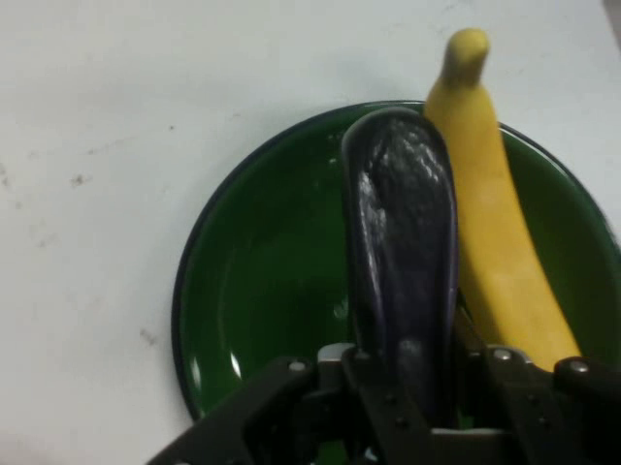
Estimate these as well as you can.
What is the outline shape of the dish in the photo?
The dish has a round outline.
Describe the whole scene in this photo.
A dark purple eggplant and a yellow banana are seen over a green plate with a dark rim. The plate rests on a white surface with a few small marks. Black gripper fingers reach in from the bottom of the view.
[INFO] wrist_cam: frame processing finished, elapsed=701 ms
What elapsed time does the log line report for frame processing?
701 ms
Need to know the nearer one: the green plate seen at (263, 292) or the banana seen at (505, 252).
the banana
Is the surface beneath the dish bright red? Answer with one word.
No
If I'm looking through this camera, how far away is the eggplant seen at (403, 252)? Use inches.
roughly 6.3 in
